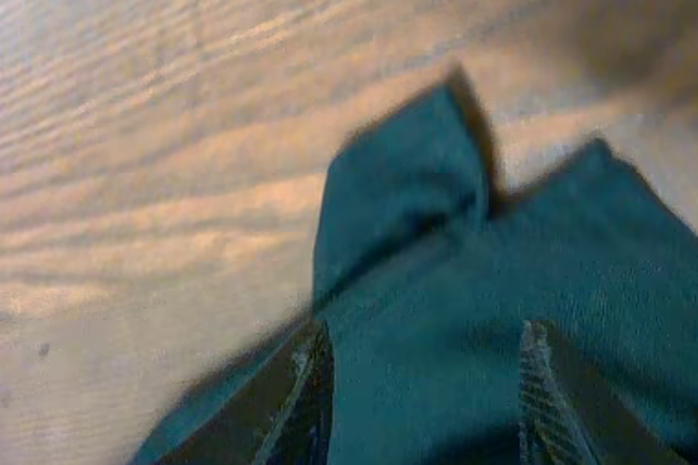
Along the tool's pointing axis, how far past the tip is the dark fabric at pixel (438, 271)? Roughly 4.0 in.
